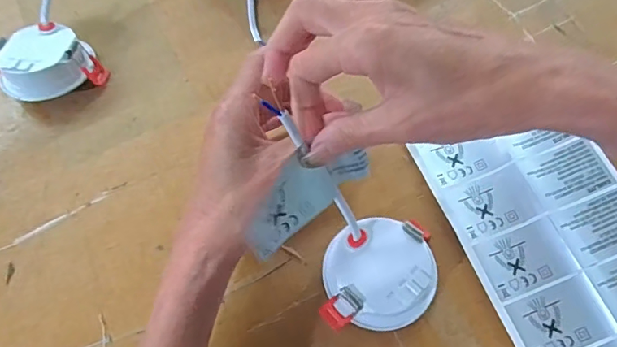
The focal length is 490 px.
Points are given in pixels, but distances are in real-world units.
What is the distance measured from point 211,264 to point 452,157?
19.2 centimetres

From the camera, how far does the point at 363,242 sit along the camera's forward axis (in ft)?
0.98

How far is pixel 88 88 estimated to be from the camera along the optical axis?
1.304ft

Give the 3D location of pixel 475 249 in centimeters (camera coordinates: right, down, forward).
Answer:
(11.0, 5.1, 31.7)

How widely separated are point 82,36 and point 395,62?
0.31 metres

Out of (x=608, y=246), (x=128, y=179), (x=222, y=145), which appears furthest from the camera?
(x=128, y=179)

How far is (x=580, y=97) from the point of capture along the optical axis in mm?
201

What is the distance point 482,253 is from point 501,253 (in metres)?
0.01

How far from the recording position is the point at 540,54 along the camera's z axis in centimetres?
20.9

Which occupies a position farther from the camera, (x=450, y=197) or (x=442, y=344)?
(x=450, y=197)

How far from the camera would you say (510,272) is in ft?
1.03

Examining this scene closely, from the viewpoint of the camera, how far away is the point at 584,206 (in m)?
0.33

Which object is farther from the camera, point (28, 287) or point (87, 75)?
point (87, 75)

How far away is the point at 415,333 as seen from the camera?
303 millimetres

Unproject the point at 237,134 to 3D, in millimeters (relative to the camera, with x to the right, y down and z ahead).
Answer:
(-39, -22, 272)

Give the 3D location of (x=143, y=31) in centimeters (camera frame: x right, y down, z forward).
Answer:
(-14.0, -12.1, 42.1)

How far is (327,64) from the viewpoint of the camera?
231 mm

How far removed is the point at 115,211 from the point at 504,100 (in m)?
0.27

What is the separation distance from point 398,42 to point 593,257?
210 mm

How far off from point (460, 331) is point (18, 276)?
300 millimetres

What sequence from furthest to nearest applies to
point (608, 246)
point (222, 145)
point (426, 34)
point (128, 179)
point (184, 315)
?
point (128, 179)
point (608, 246)
point (222, 145)
point (184, 315)
point (426, 34)

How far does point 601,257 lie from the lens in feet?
1.03

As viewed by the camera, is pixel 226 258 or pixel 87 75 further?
pixel 87 75
